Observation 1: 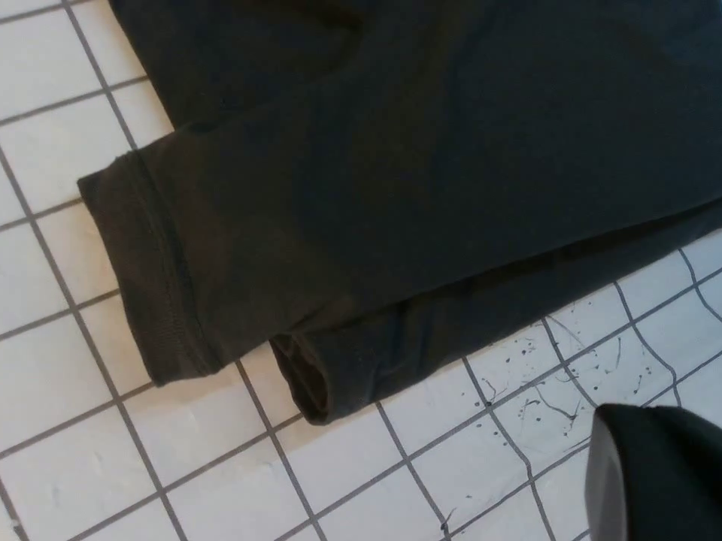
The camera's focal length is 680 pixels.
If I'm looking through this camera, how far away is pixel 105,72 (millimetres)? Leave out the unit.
296

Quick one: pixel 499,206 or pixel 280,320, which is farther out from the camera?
pixel 499,206

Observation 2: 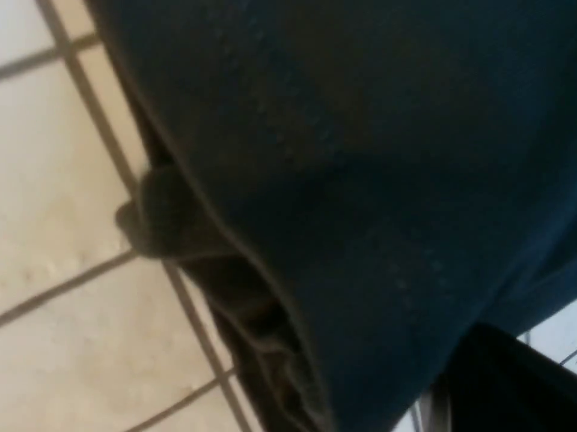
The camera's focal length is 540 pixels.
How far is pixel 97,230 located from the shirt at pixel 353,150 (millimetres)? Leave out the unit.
50

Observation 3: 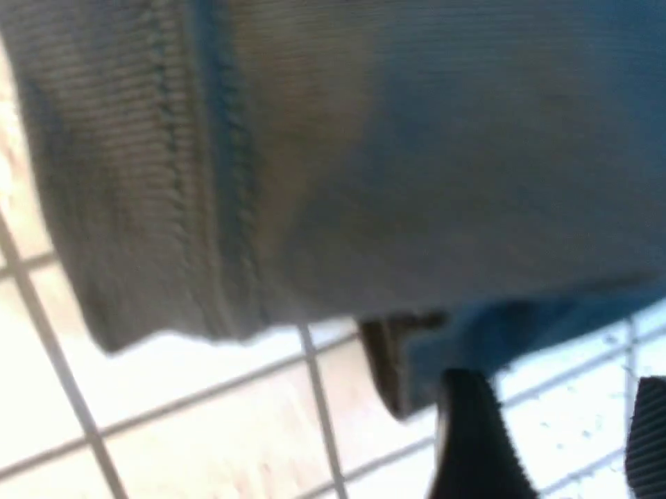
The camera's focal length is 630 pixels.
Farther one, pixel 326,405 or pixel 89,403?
pixel 326,405

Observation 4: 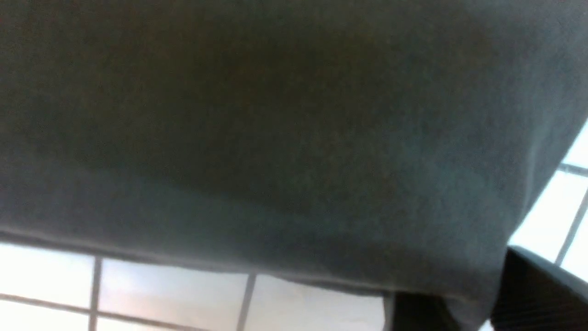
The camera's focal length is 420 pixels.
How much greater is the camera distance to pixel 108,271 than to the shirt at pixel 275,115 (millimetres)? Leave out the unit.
24

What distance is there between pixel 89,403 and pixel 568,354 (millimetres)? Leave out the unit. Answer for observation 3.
127

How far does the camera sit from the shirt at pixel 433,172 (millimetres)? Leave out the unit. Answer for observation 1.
280

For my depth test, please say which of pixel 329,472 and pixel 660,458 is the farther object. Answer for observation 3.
pixel 329,472

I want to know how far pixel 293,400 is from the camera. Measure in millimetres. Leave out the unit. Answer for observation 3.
144

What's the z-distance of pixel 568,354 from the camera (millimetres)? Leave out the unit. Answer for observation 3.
177

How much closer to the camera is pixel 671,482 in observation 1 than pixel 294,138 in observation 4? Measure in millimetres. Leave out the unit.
22

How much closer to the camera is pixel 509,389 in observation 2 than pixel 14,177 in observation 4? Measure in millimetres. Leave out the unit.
22

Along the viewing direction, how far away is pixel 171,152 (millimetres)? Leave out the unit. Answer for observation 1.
262

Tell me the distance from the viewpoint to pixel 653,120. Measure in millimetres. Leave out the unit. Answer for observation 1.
321

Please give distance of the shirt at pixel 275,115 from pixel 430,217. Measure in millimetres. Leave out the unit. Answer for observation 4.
48

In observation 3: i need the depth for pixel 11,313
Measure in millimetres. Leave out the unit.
113

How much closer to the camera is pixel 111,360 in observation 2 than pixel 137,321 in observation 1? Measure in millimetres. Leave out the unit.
145

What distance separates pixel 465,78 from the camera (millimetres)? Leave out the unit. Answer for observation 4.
110

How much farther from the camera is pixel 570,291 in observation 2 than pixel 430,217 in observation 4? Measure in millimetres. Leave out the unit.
57

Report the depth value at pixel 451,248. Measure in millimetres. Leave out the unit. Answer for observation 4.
103

